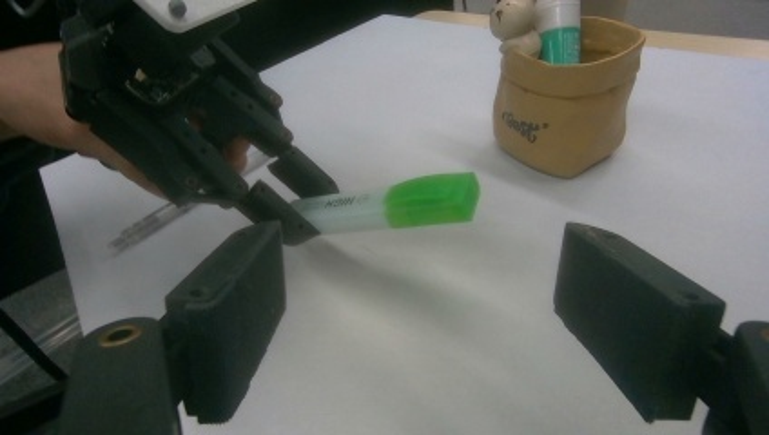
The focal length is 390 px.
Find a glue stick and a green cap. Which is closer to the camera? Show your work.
Glue stick: pixel (555, 26), depth ≈ 23.4 cm
Green cap: pixel (434, 200), depth ≈ 17.0 cm
Comparison: 17.0 < 23.4
Closer: green cap
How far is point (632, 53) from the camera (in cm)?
20.8
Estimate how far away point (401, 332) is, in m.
0.20
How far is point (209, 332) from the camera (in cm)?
6.4
